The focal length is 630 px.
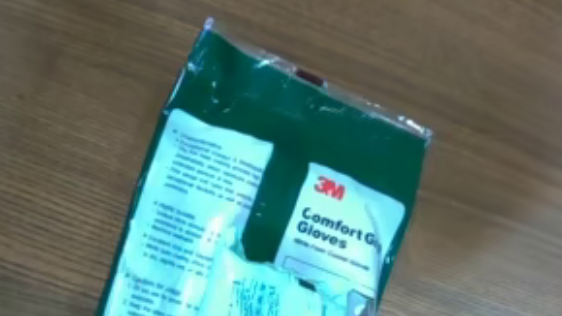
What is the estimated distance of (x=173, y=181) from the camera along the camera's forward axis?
0.28 meters

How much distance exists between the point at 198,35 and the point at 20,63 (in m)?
0.09

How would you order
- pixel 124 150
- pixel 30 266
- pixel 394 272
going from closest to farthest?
pixel 30 266 → pixel 124 150 → pixel 394 272

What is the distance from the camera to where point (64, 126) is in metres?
0.28

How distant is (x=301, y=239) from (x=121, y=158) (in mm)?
93

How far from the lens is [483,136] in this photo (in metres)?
0.37

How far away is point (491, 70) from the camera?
0.38 meters

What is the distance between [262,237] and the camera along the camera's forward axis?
0.975ft

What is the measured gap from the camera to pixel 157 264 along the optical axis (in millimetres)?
274

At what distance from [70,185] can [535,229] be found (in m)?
0.27

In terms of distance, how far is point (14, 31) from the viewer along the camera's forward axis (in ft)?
0.90

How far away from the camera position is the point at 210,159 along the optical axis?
0.29 m

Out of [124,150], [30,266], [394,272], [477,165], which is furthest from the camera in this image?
[477,165]

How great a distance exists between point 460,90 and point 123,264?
0.22 meters

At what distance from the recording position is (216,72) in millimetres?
300

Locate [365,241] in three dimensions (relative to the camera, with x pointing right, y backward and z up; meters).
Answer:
(0.040, -0.312, -0.040)

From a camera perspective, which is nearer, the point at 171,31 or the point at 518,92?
the point at 171,31

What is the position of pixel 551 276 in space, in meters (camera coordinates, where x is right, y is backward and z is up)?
(0.156, -0.380, -0.068)

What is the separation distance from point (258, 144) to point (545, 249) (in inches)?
7.60

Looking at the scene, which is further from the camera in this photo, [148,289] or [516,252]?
[516,252]

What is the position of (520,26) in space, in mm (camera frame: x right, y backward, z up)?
(147, -396, 82)

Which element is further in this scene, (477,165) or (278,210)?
(477,165)

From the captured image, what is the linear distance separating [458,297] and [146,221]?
179mm
